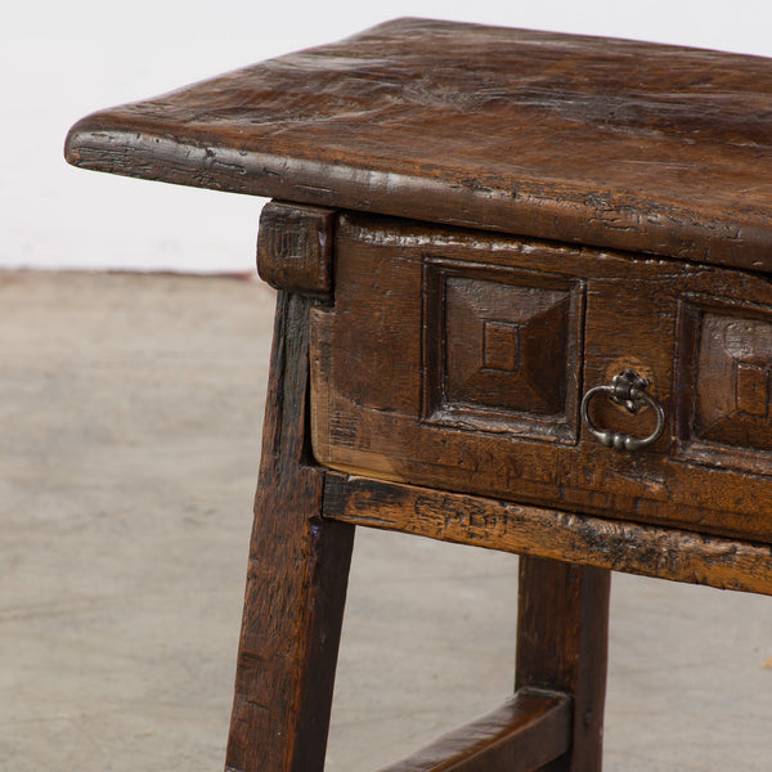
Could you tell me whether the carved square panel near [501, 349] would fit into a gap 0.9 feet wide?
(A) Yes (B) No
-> A
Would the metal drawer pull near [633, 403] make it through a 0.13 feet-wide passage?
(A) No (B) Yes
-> A
